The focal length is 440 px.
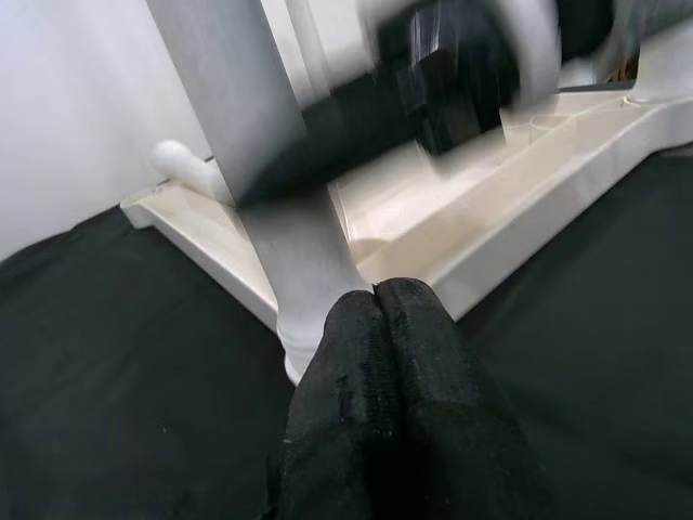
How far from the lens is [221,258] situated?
30.2 cm

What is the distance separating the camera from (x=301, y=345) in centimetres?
19.6

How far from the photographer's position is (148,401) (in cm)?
25.0

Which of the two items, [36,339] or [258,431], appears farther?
[36,339]

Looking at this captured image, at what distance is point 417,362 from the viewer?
65 mm

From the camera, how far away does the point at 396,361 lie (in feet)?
0.223

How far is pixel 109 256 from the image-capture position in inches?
17.60

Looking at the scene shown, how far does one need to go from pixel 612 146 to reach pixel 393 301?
264 millimetres

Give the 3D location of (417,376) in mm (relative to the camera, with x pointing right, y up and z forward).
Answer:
(10, -17, 63)

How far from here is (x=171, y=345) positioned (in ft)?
0.953

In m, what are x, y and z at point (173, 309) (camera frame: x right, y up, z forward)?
(-0.133, -0.038, 0.328)

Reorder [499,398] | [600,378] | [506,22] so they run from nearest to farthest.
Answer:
[499,398], [506,22], [600,378]

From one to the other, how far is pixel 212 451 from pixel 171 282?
0.626ft

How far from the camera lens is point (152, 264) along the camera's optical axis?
402 mm

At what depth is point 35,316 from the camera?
379 mm

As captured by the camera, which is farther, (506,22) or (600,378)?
(600,378)

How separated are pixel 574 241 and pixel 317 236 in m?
0.175

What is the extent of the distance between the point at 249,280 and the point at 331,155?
145 mm

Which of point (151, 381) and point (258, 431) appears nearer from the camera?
point (258, 431)

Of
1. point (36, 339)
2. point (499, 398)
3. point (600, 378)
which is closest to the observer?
point (499, 398)

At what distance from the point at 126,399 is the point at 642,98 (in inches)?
15.00

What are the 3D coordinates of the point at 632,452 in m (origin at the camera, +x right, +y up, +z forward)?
(0.102, -0.070, 0.158)

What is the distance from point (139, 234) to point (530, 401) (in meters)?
0.431
